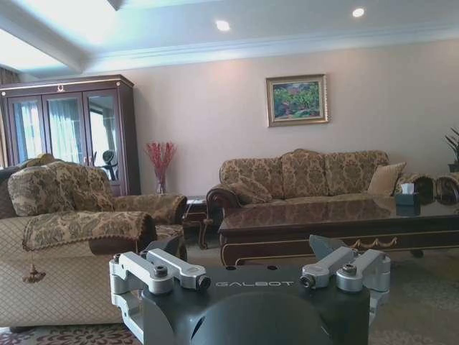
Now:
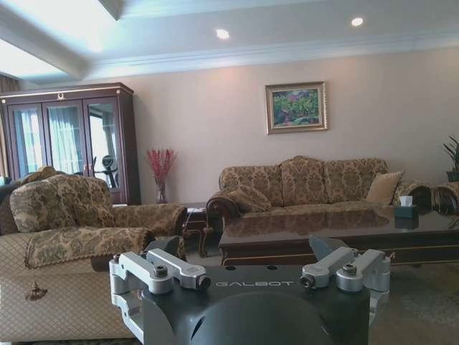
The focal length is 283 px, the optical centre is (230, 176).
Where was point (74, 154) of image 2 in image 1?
[75, 147]
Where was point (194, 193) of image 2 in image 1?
[194, 186]
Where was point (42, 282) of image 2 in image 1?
[40, 266]
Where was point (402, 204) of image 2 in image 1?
[404, 192]
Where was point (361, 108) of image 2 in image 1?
[362, 100]
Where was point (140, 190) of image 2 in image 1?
[140, 183]
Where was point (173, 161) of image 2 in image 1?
[174, 154]
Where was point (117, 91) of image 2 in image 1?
[117, 83]
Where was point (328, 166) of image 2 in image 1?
[329, 158]
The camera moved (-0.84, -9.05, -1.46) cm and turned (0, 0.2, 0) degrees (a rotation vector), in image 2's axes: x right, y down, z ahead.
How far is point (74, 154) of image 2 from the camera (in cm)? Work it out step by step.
Same point in image 1: (75, 147)
Lens distortion: small
With the camera's turn undone = (75, 147) rotated by (0, -0.2, 0) degrees = (74, 147)
Parallax in y = 147 - 154 = -7 px, too small to triangulate
Depth ≈ 340.5 cm
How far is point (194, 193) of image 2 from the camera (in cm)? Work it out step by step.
Same point in image 1: (194, 186)
Lens distortion: small
With the camera's turn undone = (194, 186) rotated by (0, -0.2, 0) degrees = (193, 186)
Parallax in y = 186 - 193 = -7 px, too small to triangulate
Depth ≈ 372.7 cm
